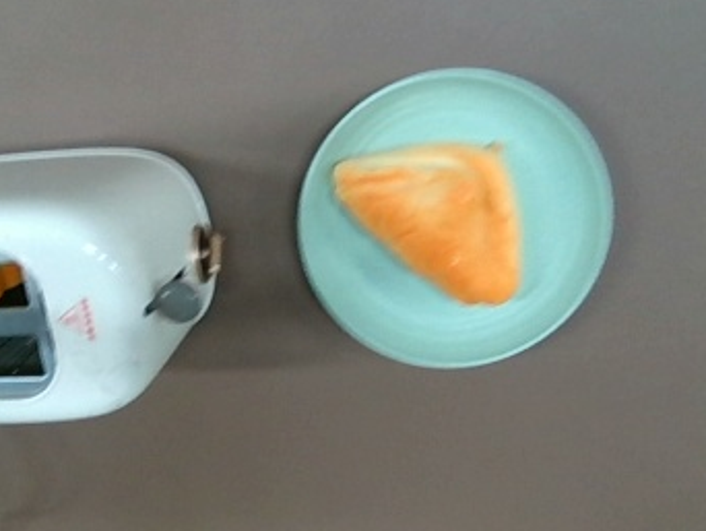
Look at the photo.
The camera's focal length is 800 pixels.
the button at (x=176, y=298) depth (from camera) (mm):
426
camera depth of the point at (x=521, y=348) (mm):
547
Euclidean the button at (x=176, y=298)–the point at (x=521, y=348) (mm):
245
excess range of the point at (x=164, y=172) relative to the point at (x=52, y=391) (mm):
88
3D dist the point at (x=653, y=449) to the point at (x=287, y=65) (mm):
378
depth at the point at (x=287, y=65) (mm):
523
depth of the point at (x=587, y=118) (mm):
520
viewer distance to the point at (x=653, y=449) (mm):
588
